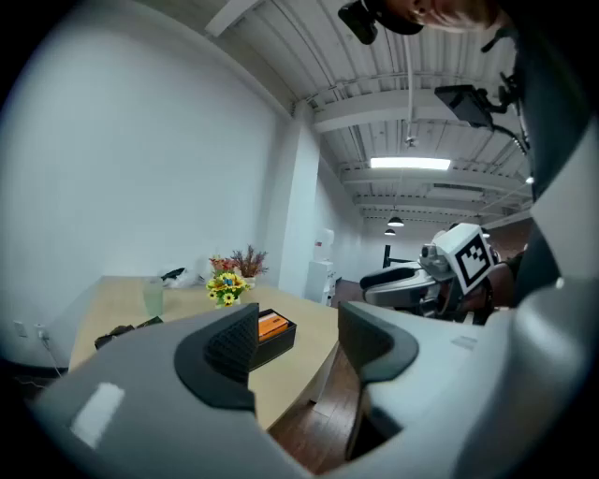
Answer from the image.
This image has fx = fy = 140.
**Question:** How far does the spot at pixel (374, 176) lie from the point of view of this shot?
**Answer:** 2.74 meters

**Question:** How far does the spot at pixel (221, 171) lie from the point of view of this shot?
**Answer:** 0.96 meters

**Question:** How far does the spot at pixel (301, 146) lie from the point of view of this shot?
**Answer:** 1.42 meters

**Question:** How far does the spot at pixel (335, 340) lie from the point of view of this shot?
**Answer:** 0.47 meters

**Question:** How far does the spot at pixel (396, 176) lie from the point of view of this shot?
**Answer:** 2.52 meters

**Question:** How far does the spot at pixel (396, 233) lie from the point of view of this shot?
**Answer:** 4.33 meters

